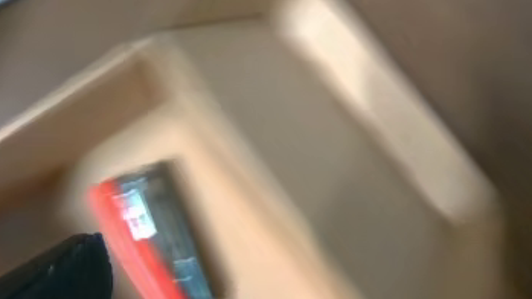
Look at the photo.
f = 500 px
(1) Distance from the jaw tips to the box at (340, 199) along the approach axis? Answer in cm. Round it.
Solution: 15
(2) can u tell if the box at (340, 199) is left or right of gripper
Solution: right
